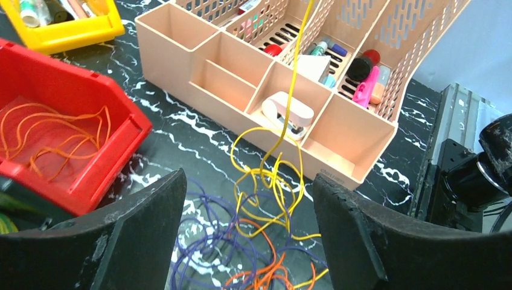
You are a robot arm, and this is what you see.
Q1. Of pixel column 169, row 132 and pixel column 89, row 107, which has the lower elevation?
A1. pixel column 169, row 132

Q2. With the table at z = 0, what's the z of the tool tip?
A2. 14.8 centimeters

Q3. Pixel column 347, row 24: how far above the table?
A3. 5.2 centimeters

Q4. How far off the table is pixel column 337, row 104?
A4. 7.6 centimeters

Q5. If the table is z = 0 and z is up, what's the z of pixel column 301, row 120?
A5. 6.1 centimeters

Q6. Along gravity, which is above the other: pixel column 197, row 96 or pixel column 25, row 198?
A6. pixel column 25, row 198

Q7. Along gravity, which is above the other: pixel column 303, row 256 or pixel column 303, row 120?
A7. pixel column 303, row 120

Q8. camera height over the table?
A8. 27.8 centimeters

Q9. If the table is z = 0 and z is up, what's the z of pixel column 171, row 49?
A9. 7.7 centimeters

